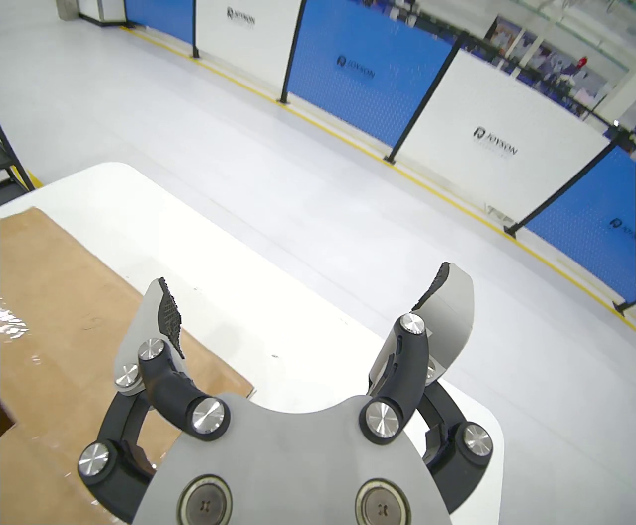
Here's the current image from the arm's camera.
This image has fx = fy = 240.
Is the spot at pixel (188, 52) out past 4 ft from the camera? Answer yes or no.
yes

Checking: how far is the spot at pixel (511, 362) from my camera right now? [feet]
4.5

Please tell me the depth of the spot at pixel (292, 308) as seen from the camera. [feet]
1.5

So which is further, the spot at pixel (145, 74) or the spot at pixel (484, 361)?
spot at pixel (145, 74)

